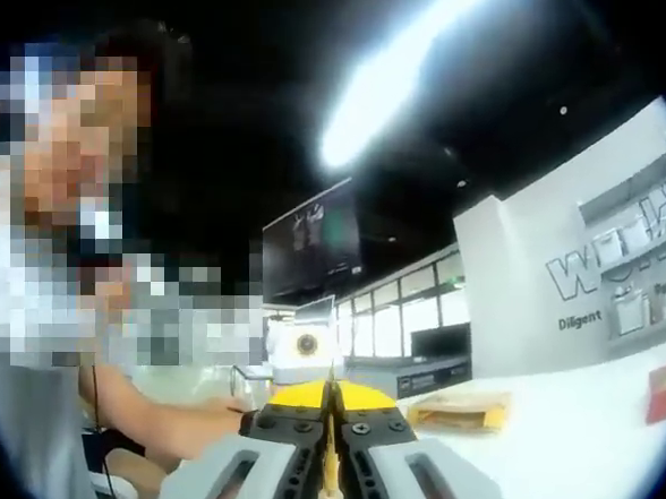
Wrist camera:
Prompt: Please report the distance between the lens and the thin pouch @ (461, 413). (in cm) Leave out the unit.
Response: 35.5

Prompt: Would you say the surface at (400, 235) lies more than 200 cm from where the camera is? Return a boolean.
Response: true

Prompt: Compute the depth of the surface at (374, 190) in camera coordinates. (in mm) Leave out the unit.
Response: 2761

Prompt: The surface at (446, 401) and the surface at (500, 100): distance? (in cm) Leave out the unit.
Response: 242.5

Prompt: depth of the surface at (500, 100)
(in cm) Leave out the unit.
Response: 149.5

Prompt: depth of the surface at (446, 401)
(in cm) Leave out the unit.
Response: 44.5

